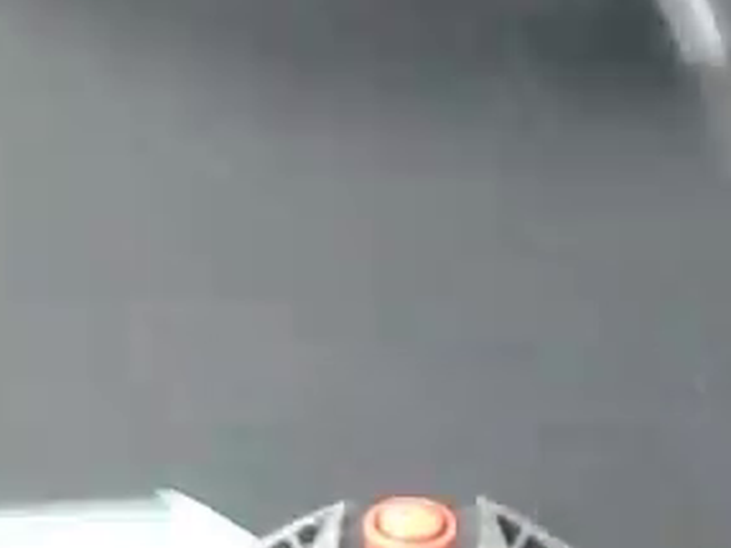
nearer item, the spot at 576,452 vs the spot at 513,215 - the spot at 576,452
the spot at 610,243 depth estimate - 479 millimetres
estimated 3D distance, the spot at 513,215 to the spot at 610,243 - 43 millimetres
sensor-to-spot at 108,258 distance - 494 millimetres
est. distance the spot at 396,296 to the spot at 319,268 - 35 millimetres
